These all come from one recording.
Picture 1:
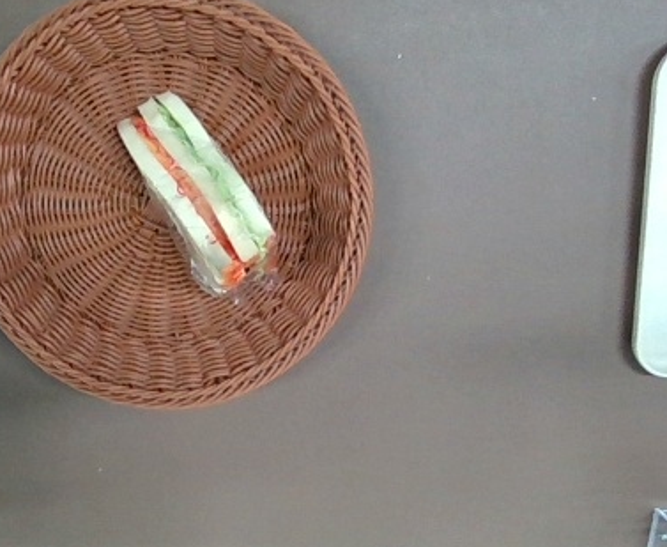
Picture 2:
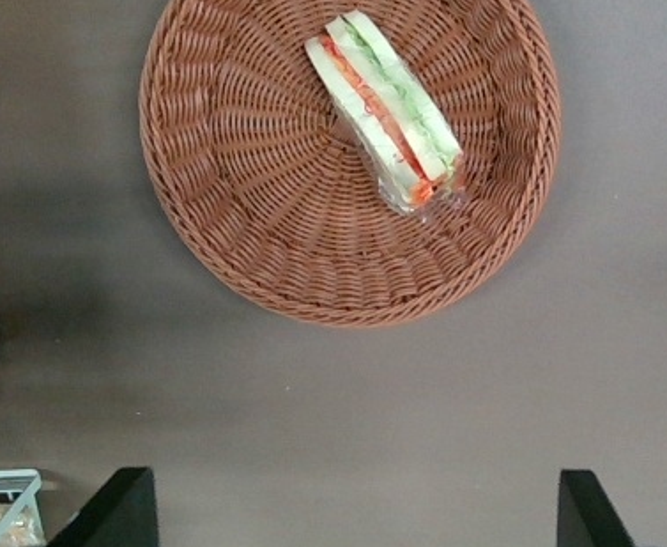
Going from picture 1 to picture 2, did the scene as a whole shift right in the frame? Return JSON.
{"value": "yes"}
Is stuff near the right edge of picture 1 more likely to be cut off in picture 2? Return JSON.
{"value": "yes"}
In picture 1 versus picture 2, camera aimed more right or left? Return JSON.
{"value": "right"}
